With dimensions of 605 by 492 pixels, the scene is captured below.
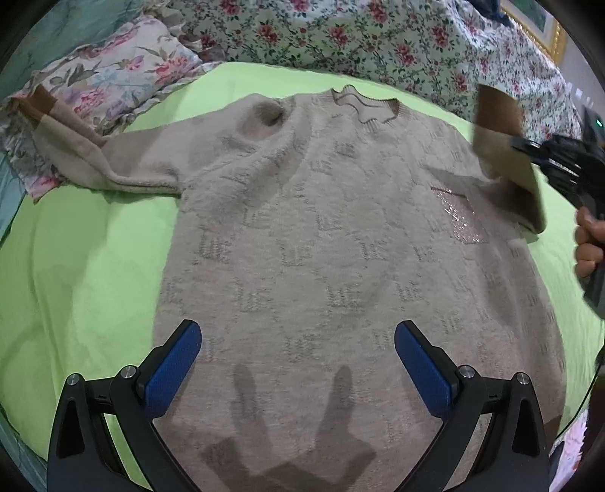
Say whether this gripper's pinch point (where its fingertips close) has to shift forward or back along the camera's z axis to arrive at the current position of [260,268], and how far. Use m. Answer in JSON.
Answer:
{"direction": "forward", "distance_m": 0.050}

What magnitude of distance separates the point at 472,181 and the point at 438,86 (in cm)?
28.4

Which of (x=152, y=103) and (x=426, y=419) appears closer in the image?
(x=426, y=419)

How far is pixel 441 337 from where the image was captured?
0.162 m

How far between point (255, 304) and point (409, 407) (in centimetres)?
14.0

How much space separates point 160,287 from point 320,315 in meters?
0.128

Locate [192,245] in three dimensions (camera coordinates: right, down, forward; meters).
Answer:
(-0.086, -0.007, 0.174)

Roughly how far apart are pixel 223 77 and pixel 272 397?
48.0cm

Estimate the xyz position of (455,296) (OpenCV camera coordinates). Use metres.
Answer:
(0.150, 0.042, 0.185)

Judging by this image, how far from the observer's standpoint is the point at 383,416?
12.7cm

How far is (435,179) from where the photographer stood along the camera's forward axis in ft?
0.917

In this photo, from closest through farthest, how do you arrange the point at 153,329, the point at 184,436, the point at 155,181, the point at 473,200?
the point at 184,436 → the point at 153,329 → the point at 155,181 → the point at 473,200

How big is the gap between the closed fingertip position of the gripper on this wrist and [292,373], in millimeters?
46

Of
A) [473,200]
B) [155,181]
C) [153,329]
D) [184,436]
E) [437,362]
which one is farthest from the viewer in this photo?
[473,200]

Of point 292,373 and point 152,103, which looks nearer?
point 292,373

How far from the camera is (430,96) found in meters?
0.395

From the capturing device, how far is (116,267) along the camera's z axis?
16.4cm

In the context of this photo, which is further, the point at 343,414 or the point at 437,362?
the point at 343,414

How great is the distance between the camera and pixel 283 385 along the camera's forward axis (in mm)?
136

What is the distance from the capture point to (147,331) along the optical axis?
0.143 metres

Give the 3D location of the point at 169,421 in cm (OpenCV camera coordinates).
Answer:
(-8.9, 11.5, 11.0)

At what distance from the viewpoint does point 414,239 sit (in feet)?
0.706

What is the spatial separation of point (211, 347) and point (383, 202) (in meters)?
0.214

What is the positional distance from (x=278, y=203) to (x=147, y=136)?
237 millimetres

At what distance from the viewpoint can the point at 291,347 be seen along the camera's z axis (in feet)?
0.493

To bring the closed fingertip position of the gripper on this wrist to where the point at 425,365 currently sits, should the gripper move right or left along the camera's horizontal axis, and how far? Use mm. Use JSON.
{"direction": "right", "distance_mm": 49}

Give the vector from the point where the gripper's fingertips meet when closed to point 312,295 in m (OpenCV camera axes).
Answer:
(0.010, -0.003, 0.042)
